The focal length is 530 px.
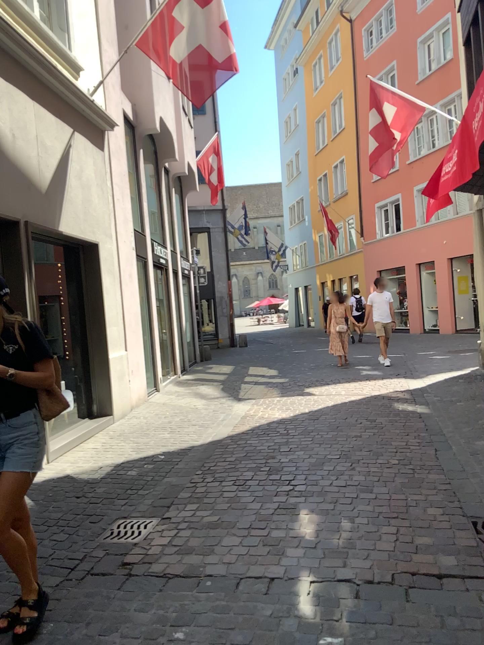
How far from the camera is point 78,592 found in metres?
2.80

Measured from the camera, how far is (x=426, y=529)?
324 centimetres

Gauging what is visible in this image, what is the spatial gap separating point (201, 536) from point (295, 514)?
641 millimetres

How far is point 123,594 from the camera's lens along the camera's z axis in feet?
8.91

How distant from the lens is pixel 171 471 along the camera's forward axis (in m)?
4.70

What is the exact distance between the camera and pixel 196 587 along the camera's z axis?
2715 mm

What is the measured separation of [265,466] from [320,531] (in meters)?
1.38

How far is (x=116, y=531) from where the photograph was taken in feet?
11.5

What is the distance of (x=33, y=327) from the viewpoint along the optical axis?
2578 millimetres

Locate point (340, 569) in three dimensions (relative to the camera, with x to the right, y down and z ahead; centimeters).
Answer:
(50, 129, 276)

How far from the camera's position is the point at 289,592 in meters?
2.58

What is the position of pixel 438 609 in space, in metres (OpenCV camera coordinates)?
(0.87, 1.28, 2.37)

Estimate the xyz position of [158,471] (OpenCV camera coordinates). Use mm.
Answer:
(-743, 1329, 4723)

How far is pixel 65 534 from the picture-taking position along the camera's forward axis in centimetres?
351
